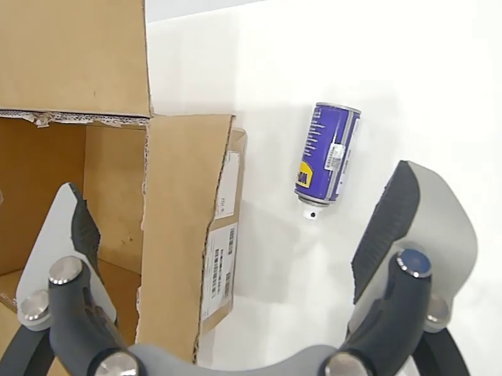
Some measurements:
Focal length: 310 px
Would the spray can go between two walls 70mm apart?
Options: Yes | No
Yes

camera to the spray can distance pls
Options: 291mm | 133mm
291mm

